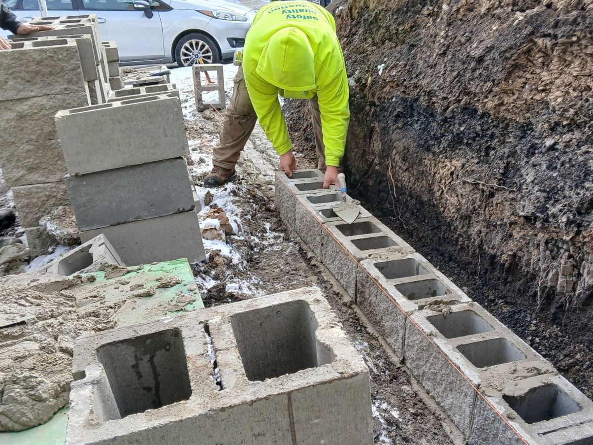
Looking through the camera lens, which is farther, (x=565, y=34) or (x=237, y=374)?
(x=565, y=34)

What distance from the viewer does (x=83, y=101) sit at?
404cm

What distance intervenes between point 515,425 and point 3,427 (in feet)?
6.71

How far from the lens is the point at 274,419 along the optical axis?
5.52ft

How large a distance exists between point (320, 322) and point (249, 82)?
9.86 feet

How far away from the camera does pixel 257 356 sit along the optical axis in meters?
2.23

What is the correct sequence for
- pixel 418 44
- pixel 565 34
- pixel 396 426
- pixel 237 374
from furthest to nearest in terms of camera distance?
1. pixel 418 44
2. pixel 565 34
3. pixel 396 426
4. pixel 237 374

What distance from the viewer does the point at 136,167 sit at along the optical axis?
3.75 meters

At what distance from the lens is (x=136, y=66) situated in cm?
976

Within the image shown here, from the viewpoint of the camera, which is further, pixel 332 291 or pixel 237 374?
pixel 332 291

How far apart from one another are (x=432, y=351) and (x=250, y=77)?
2745 mm

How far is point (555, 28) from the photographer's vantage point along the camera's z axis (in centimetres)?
352

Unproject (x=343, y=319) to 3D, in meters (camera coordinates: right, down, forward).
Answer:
(0.32, 0.65, 3.63)

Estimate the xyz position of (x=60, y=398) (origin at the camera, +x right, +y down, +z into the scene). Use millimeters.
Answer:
(-948, 712, 2199)

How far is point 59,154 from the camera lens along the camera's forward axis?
410 cm

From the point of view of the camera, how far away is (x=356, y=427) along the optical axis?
1797mm

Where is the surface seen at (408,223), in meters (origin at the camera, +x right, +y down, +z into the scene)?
(0.98, 0.02, 4.71)

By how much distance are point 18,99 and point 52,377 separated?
2.40 m

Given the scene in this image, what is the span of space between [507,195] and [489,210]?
0.19 meters

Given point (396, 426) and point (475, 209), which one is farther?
point (475, 209)

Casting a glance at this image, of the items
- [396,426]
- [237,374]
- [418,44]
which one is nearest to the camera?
[237,374]

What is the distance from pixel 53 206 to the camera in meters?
4.19

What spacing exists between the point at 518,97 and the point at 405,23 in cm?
199
